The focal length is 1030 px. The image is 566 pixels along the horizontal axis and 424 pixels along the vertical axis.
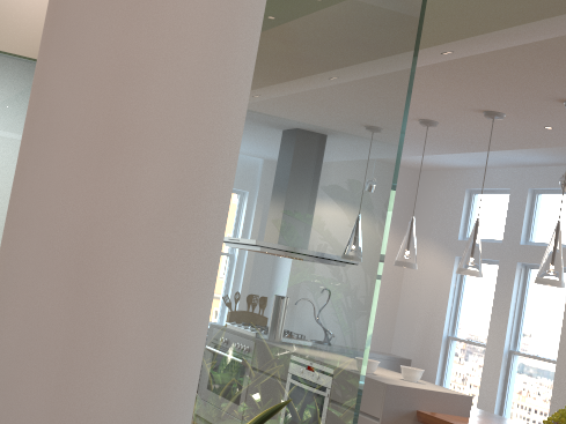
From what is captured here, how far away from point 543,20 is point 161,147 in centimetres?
219

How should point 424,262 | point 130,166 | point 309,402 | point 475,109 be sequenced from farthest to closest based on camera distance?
point 424,262, point 475,109, point 309,402, point 130,166

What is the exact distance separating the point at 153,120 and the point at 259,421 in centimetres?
135

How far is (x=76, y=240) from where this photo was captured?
138cm

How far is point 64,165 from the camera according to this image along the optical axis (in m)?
1.39

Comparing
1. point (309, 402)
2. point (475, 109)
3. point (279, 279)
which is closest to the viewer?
point (309, 402)

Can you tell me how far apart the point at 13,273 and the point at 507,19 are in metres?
2.30

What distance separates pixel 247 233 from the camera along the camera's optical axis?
3186mm

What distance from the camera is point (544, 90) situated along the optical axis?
5444 millimetres

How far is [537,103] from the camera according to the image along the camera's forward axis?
579 centimetres

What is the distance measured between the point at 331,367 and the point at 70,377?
126 cm

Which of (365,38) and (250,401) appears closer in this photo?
(365,38)

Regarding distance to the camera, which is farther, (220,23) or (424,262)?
(424,262)

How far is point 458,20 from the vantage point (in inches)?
134

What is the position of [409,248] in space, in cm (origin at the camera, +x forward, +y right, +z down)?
(683, 82, 24)

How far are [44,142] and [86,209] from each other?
0.40 feet

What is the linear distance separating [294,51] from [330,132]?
1.42 feet

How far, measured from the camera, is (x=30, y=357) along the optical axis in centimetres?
138

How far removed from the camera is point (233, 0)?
4.77 ft

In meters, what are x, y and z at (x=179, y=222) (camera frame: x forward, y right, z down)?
(1.42, -0.14, 0.01)

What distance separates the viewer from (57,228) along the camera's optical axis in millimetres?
1385

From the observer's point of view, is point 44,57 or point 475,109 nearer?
point 44,57

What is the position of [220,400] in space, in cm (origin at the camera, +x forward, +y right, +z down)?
(314, -19, 57)
